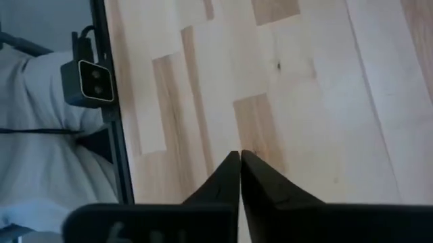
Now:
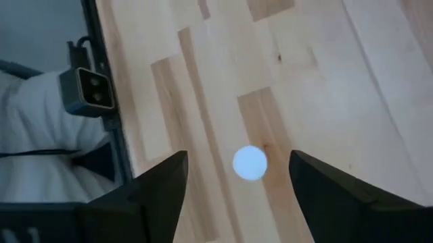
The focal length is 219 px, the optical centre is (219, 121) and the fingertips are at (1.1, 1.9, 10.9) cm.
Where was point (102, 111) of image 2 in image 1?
[102, 103]
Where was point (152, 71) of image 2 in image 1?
[153, 67]
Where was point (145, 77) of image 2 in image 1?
[145, 71]
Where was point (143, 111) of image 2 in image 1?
[141, 105]
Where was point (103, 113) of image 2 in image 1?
[102, 105]
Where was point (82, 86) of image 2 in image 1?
[82, 79]
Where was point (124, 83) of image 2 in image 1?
[124, 75]
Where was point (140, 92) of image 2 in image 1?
[140, 86]
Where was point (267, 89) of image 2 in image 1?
[263, 96]
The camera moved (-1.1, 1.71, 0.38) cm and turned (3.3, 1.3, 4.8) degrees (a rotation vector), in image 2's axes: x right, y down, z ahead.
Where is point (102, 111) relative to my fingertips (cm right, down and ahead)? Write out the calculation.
Match in image 1: (102, 103)
Lens distortion: small
With the camera's turn undone = (102, 103) rotated by (-3.3, -1.3, -4.8) degrees = (95, 126)
Shift in y = 126 - 111 = 15 px
Pixels from centre = 126 - 121 = 5 px
Depth = (focal length * move down - pixels from centre * move ahead) / shift = (219 * 1.71 - 5 * 0.38) / 15 = (374.49 - 1.9) / 15 = 372.59 / 15 = 24.8 cm
Right of the camera ~ -13.4 cm
Down from the camera ~ -1.2 cm
From the fingertips = (right, down, depth) - fingertips = (-13.4, -1.2, 24.8) - (1.1, 1.9, 10.9) = (-14.5, -3.1, 13.9) cm
If I closed now, would that point be between the fingertips? no
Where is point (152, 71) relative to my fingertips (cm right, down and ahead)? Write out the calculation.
Match in image 1: (153, 67)
Lens distortion: small
With the camera's turn undone = (153, 67) rotated by (-3.3, -1.3, -4.8) degrees = (145, 86)
Shift in y = 86 - 71 = 15 px
Pixels from centre = 86 - 121 = -35 px
Depth = (focal length * move down - pixels from centre * move ahead) / shift = (219 * 1.71 - (-35) * 0.38) / 15 = (374.49 - (-13.3)) / 15 = 387.79 / 15 = 25.9 cm
Right of the camera = (x - centre x) * depth / focal length = (152 - 219) * 25.9 / 219 = -7.9 cm
Down from the camera = (y - centre y) * depth / focal length = (71 - 121) * 25.9 / 219 = -5.9 cm
From the fingertips = (right, down, depth) - fingertips = (-7.9, -5.9, 25.9) - (1.1, 1.9, 10.9) = (-9.0, -7.8, 15.0) cm
If I closed now, would that point be between the fingertips? no
